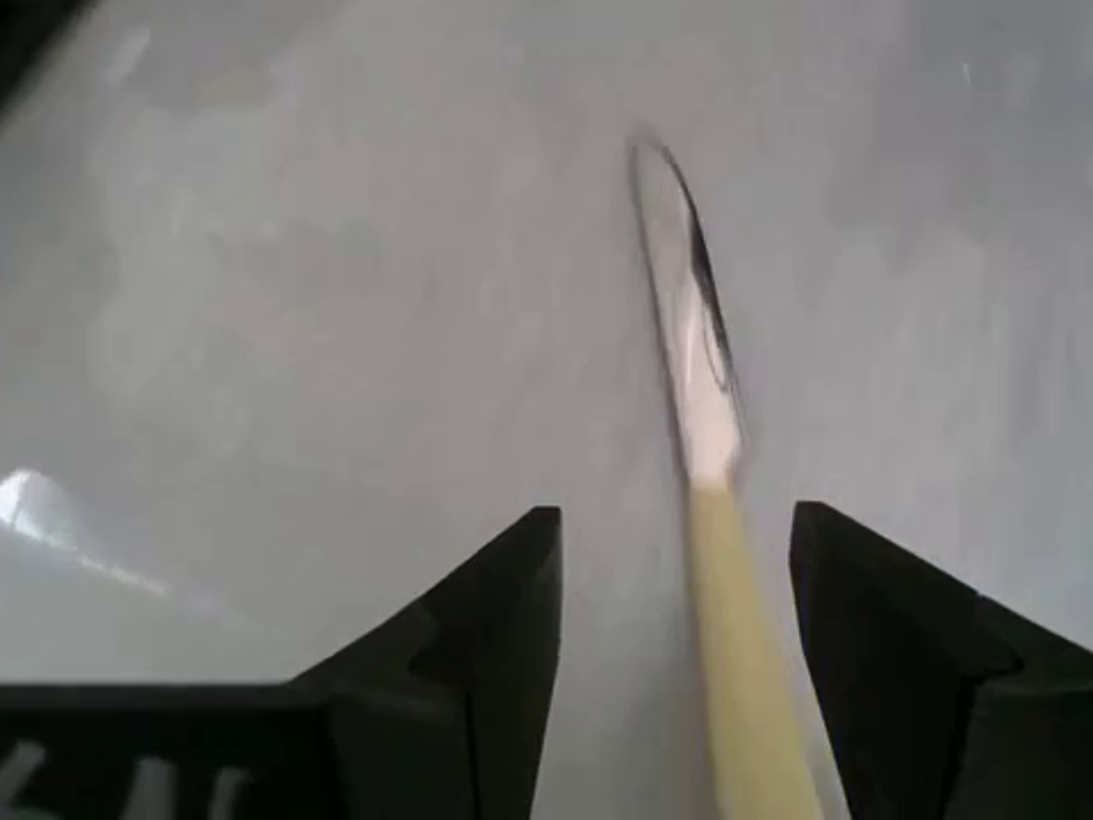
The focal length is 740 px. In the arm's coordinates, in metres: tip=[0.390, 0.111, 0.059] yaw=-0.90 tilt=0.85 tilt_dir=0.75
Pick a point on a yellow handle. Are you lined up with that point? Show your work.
Yellow handle: pixel (743, 650)
Going straight down, the gripper lands at: (668, 625)
Error right in the image: about 0.016 m
Error up in the image: about -0.006 m
Image right, in the arm's axes = (cos(yaw), sin(yaw)) = (cos(-0.90), sin(-0.90)) = (0.622, -0.783)
Image up, in the arm's axes = (-sin(yaw), cos(yaw)) = (0.783, 0.622)
Move = error right * image right + error up * image up = 0.016 * (0.622, -0.783) + (-0.006) * (0.783, 0.622) = (0.005, -0.016) m
Target = tip + move = (0.390, 0.111) + (0.005, -0.016) = (0.395, 0.095) m
Distance to move = sqrt(0.005^2 + (-0.016)^2) = 0.017 m
Lined up (within 0.02 m)? 0.017 < 0.02, so yes
